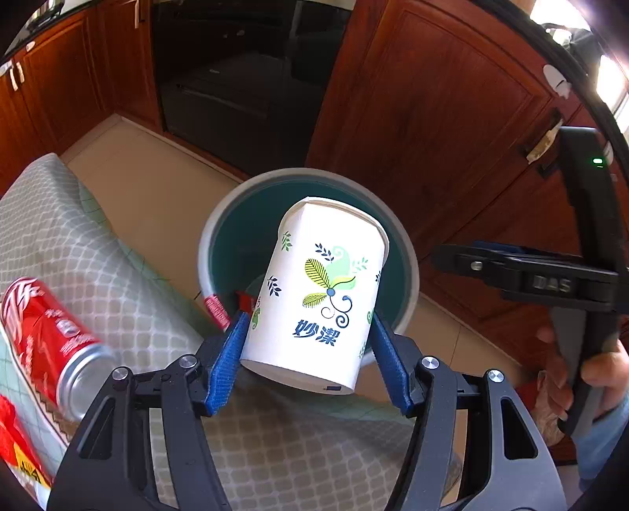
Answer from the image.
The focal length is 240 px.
closer to camera: pixel (249, 79) or pixel (467, 175)?
=> pixel (467, 175)
So which is further, pixel (213, 80) or pixel (155, 160)?
=> pixel (155, 160)
depth of pixel (149, 121)
=> 0.711 metres
Pixel (205, 62) — depth?
=> 0.408 metres
Distance, pixel (155, 160) to pixel (479, 281)?
=> 1.150 metres
